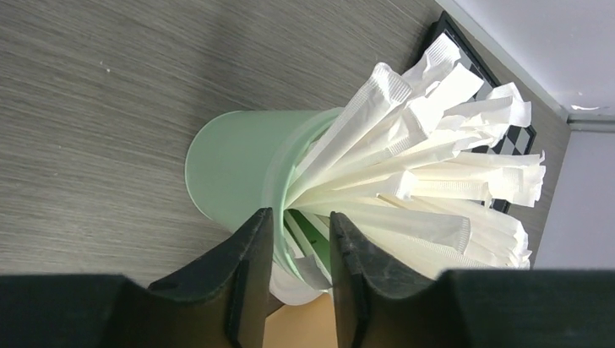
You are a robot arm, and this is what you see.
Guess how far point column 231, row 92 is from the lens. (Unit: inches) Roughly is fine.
13 inches.
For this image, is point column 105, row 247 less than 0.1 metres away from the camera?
No.
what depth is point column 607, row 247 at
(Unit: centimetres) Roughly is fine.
69 centimetres.
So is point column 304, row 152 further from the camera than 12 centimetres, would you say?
Yes.
